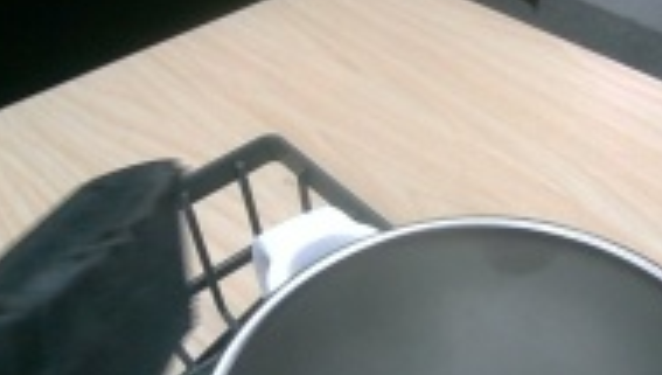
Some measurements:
**If you measured straight from the spot at [450, 320] to the spot at [397, 327] with a ruler, what would you get? Round it.**
1 centimeter

**Which one's nearer, the spot at [450, 320] or the spot at [264, 201]?
(A) the spot at [264, 201] (B) the spot at [450, 320]**
(B)

**What's the camera depth reading for the spot at [271, 124]?
(A) 91 centimeters (B) 189 centimeters (C) 392 centimeters (D) 44 centimeters**
(D)

**please estimate depth for the spot at [467, 369]
(A) 59 centimeters (B) 8 centimeters (C) 16 centimeters (D) 31 centimeters**
(C)

**Roughly how far is the spot at [264, 201] from the spot at [520, 61] in the actual scene?
(A) 19 centimeters (B) 11 centimeters**
(A)

**What distance is the spot at [397, 327] from the camera at?
(A) 7 centimeters (B) 15 centimeters**
(B)

